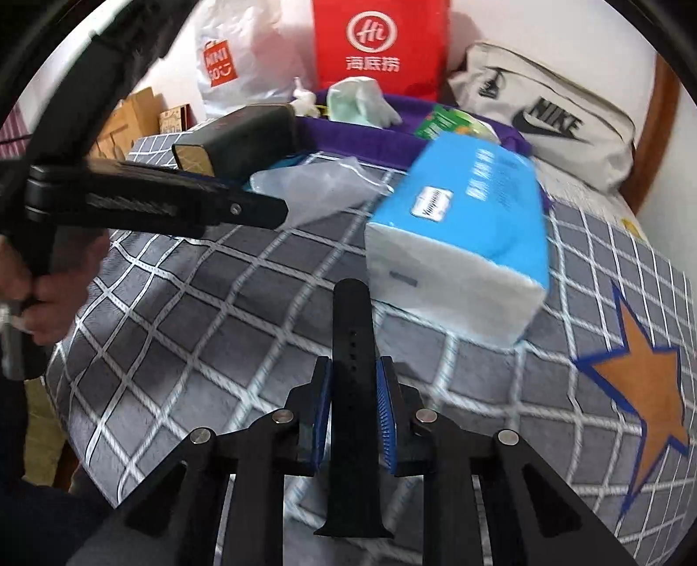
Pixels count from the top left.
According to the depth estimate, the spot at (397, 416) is 75 mm from the camera.
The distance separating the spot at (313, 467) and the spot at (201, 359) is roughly 102 mm.
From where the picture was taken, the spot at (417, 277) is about 124 mm away.
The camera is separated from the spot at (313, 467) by 61 mm.
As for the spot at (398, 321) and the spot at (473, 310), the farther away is the spot at (398, 321).
